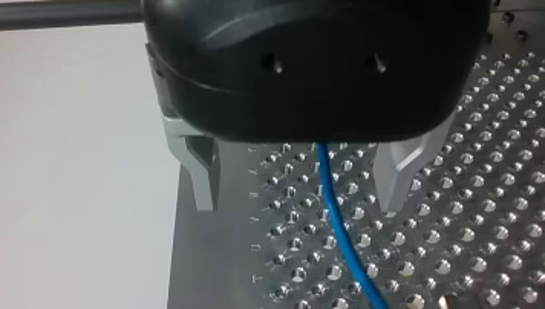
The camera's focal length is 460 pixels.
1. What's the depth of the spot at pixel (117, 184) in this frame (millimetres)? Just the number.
346
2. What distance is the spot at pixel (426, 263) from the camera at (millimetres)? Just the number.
260
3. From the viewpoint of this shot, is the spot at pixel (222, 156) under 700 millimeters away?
Yes
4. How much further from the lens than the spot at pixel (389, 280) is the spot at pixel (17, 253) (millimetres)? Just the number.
52
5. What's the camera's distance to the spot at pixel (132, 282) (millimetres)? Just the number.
286
